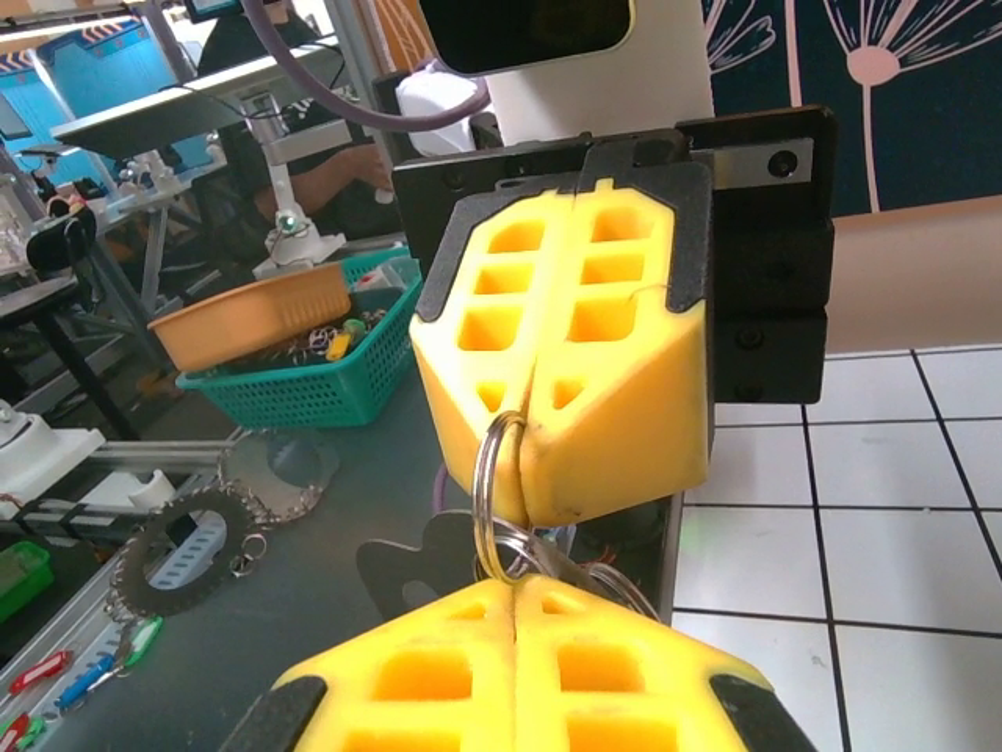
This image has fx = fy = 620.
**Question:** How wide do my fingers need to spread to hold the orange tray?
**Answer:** 7.0 cm

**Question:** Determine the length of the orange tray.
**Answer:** 22.8 cm

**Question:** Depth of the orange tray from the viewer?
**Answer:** 67.6 cm

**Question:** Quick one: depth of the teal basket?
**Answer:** 68.4 cm

